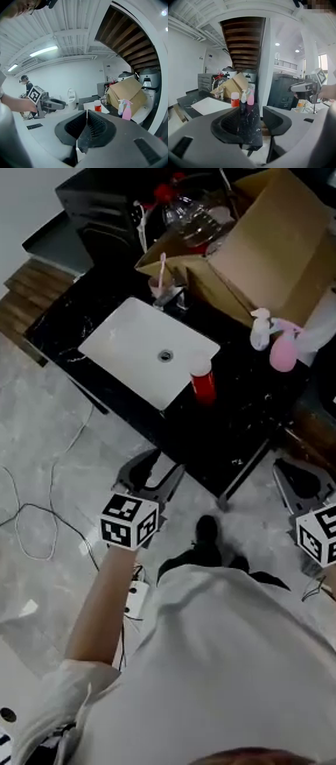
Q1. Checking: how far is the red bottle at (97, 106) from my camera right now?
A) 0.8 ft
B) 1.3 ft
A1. B

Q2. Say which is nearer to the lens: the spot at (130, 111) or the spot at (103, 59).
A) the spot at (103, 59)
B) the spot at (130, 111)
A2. B

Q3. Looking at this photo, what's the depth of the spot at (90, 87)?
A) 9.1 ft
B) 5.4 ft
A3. A

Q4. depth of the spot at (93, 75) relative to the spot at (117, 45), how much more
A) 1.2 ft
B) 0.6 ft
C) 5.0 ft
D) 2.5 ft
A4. C

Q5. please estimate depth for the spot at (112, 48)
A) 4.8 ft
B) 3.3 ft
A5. A

